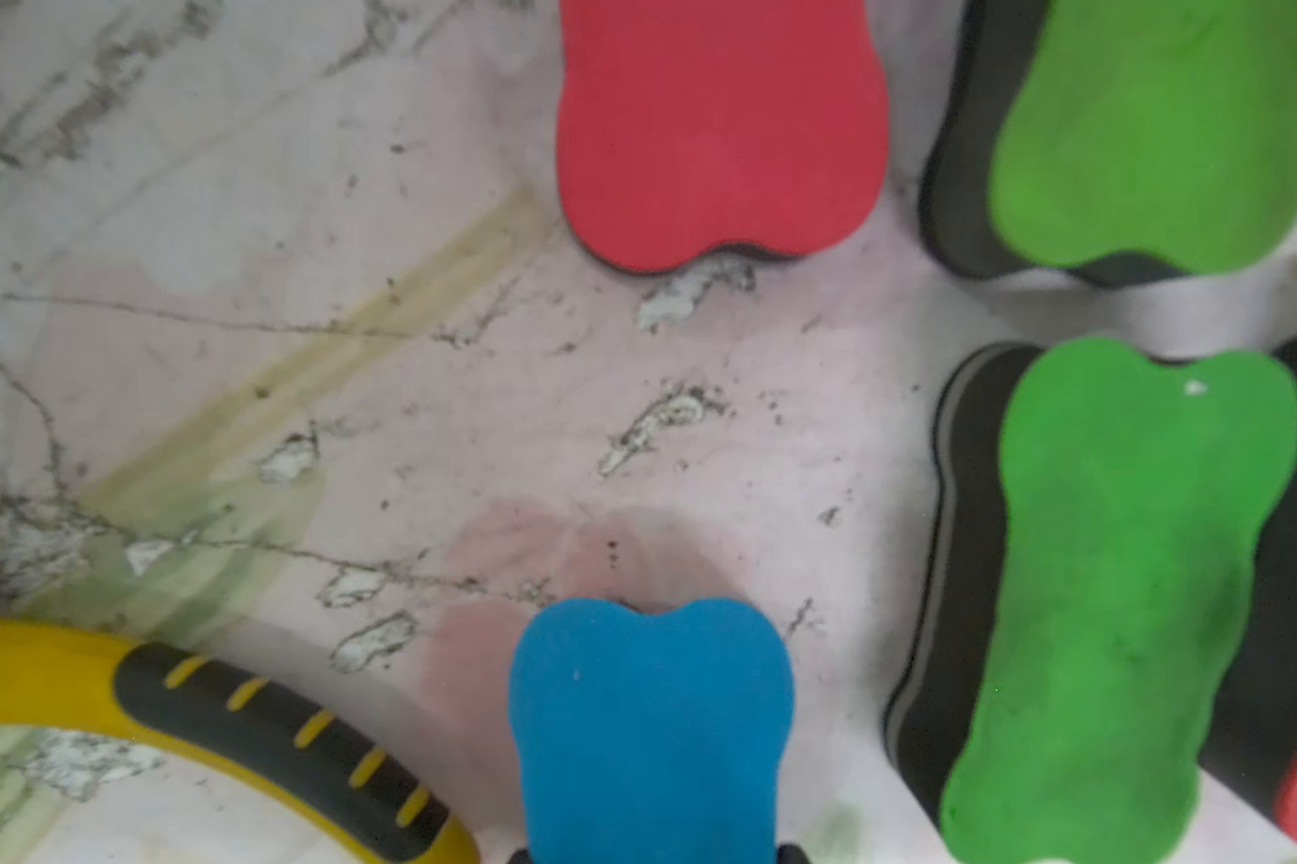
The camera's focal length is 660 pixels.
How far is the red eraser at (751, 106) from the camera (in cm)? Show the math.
Real span ≈ 3.6 cm
Edges: (560, 108), (887, 105)
Span in pixels = √((887 - 560)² + (108 - 105)²) = 327 px
Depth = focal length · real span / span in pixels = 660 · 3.6 / 327 = 7.3 cm
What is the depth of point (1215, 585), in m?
0.089
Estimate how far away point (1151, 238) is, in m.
0.076
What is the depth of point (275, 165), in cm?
9.1
